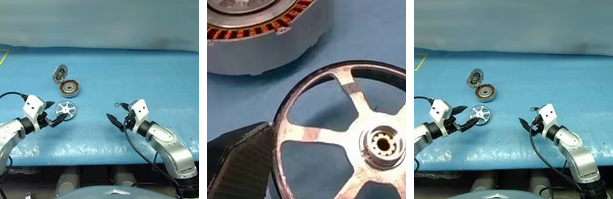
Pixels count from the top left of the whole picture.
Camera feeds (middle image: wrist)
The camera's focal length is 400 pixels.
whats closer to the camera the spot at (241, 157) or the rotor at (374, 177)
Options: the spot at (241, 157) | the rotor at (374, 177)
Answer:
the spot at (241, 157)
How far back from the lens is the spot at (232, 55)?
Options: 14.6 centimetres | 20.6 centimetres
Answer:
20.6 centimetres
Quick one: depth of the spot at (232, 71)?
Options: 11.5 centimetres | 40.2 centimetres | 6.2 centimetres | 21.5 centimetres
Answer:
21.5 centimetres
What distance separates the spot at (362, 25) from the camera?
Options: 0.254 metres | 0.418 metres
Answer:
0.254 metres
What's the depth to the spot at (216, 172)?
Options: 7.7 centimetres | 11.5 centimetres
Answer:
7.7 centimetres
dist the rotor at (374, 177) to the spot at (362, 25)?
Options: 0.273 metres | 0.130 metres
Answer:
0.130 metres
